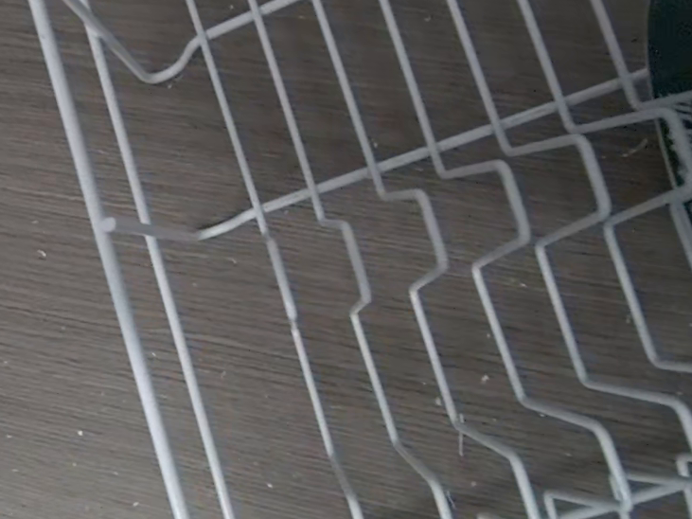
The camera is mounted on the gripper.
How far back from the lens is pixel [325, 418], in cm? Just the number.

29.4

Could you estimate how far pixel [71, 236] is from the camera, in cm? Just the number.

29.0

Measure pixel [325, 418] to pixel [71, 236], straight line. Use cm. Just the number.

14.5

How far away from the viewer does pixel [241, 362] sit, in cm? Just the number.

29.3

